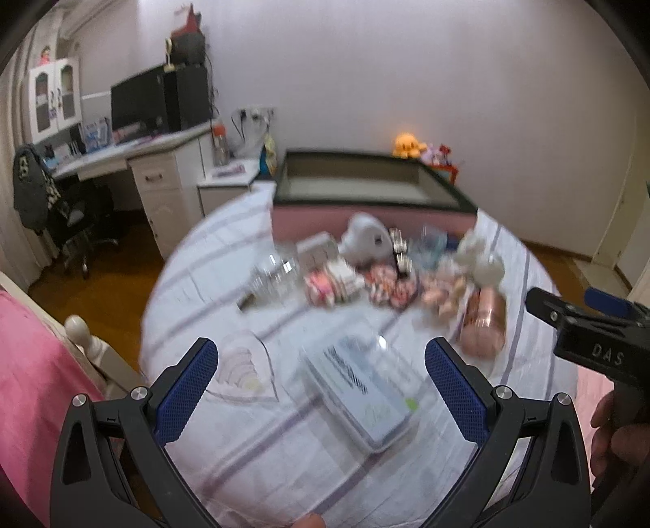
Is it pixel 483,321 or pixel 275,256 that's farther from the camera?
Between pixel 483,321 and pixel 275,256, the more distant from the lens is pixel 275,256.
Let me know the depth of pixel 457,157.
The z-distance from the camera to pixel 457,157 is 132.3 cm.
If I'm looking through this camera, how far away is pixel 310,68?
The camera is separated from pixel 310,68 by 107.3 cm.
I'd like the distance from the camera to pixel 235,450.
The camera's distance to pixel 235,450 comes out to 12.8 cm.
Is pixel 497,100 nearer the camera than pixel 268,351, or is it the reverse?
Comparing pixel 497,100 and pixel 268,351, the smaller distance from the camera belongs to pixel 268,351.
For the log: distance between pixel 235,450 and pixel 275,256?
The actual distance between pixel 235,450 and pixel 275,256 is close to 20.8 cm.
